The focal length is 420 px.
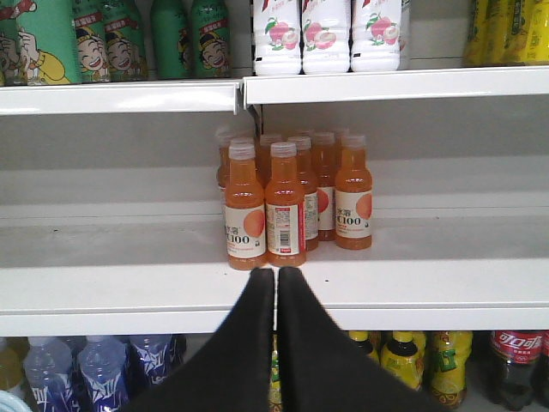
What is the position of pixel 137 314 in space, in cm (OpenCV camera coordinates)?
(-18.0, 16.1, 57.3)

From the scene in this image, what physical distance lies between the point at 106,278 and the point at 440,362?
57.8cm

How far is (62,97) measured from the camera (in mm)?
487

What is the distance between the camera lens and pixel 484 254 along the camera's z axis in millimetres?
701

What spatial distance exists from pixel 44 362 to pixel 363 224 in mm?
559

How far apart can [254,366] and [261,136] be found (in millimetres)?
712

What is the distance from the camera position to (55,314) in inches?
22.70

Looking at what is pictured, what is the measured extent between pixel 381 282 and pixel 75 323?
42.8 centimetres

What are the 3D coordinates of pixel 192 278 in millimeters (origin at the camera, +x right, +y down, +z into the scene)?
(-123, 130, 656)

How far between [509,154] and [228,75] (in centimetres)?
56.4

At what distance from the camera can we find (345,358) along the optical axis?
0.074m

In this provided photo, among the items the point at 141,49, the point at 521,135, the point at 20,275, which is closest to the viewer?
the point at 20,275

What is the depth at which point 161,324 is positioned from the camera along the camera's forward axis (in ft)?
1.890

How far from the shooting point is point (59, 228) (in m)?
0.879

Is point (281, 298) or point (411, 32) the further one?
point (411, 32)

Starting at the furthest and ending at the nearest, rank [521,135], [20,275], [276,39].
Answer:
[521,135] → [20,275] → [276,39]

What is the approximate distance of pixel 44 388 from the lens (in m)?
0.685

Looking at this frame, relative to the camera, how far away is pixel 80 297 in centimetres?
61.5

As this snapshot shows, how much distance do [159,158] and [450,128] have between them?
579mm

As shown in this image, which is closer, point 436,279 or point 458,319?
point 458,319

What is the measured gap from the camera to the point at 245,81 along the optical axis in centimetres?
47.5

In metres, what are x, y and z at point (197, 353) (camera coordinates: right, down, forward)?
(-0.013, 0.028, 0.075)

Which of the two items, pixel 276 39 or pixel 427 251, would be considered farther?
pixel 427 251
